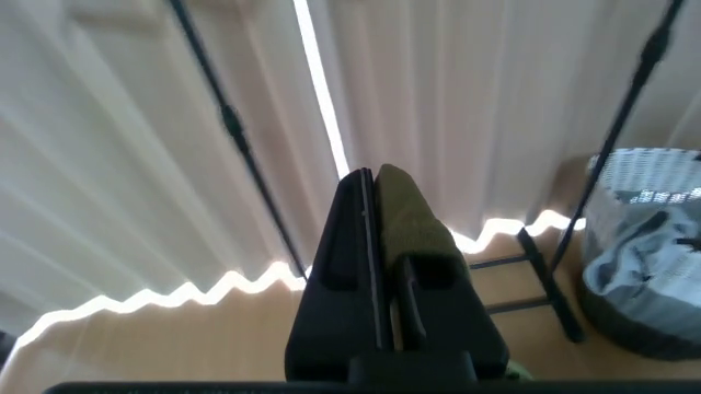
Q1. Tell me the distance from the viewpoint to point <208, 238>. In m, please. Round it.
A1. 1.15

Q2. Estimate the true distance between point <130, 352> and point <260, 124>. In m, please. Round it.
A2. 1.00

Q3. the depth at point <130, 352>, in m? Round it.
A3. 1.26

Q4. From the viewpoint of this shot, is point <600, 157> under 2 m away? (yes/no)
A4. Yes

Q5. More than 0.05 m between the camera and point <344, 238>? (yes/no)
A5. Yes

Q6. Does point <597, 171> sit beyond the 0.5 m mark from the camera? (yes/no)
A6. Yes

